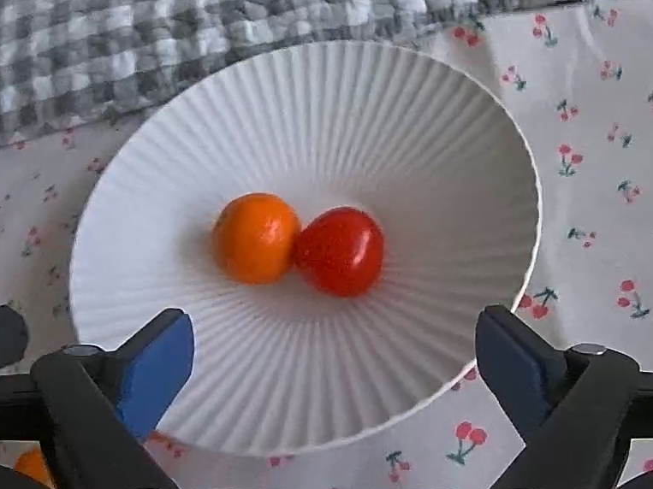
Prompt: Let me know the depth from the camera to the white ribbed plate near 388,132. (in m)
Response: 0.314 m

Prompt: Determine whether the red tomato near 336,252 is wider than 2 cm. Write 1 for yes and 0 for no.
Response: 1

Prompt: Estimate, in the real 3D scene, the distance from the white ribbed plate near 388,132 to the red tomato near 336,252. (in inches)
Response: 2.9 in

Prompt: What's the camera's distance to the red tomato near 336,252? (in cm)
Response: 26.7 cm

